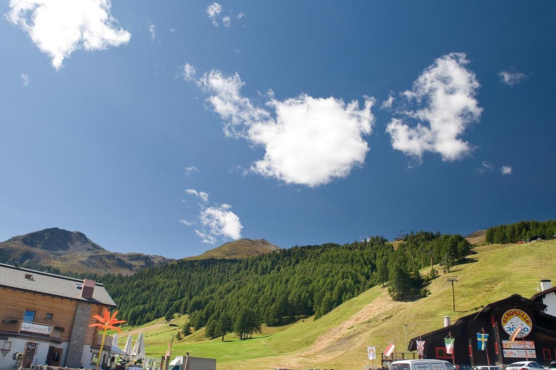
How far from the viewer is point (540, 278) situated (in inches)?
3148

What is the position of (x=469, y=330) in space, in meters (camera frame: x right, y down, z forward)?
(24.91, 19.02, 50.61)

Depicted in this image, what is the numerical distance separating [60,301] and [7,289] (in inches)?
212

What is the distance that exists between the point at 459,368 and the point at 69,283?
1779 inches

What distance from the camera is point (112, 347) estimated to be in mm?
46937

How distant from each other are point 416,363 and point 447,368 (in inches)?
104

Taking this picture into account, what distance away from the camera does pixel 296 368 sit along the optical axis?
62.6 metres

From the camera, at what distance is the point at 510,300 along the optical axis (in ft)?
159

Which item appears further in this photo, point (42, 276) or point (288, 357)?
point (288, 357)

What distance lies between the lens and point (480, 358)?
49119 millimetres

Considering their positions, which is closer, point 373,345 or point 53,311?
point 53,311

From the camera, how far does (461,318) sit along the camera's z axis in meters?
50.3

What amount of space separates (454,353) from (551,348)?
10968mm

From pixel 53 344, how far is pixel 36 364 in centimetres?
226

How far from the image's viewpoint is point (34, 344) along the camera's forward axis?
38.0 m

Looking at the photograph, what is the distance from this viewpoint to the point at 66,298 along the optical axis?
42433 millimetres

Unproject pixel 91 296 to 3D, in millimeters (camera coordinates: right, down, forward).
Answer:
(-22511, 13432, 45116)

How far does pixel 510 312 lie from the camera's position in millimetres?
48534

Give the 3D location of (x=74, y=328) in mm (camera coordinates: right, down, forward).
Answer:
(-22873, 16081, 41900)

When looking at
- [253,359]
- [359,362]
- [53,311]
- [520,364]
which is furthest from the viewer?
[253,359]

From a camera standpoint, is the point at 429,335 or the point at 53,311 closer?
the point at 53,311

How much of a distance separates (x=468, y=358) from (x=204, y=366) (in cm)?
3377

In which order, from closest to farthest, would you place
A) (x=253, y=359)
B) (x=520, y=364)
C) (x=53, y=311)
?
(x=520, y=364)
(x=53, y=311)
(x=253, y=359)
